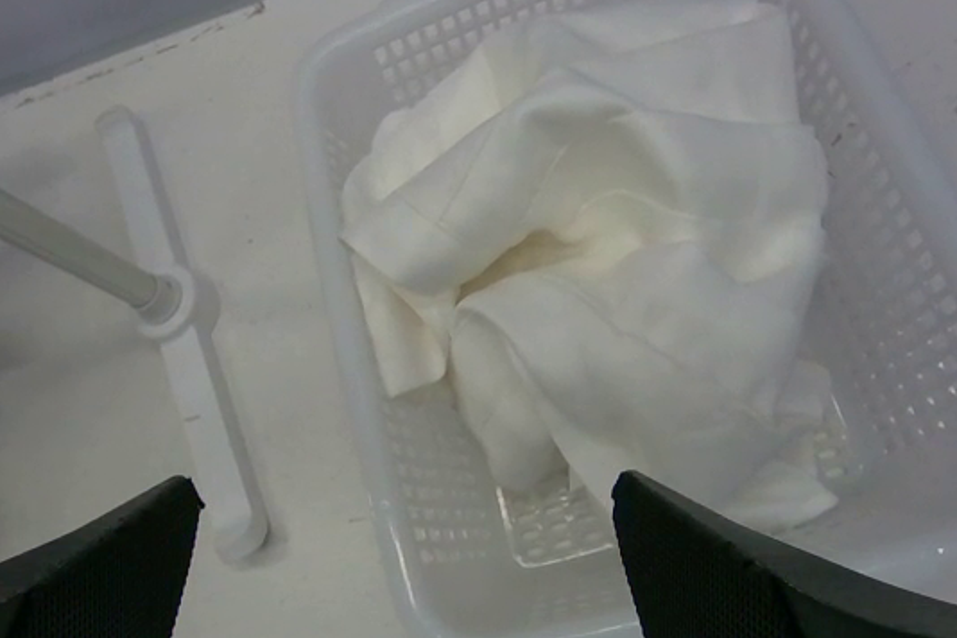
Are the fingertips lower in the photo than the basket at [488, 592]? no
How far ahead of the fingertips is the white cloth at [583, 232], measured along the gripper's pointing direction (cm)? 19.1 centimeters
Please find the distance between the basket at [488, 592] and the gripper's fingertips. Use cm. 20.8 centimeters
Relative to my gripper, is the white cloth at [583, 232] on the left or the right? right
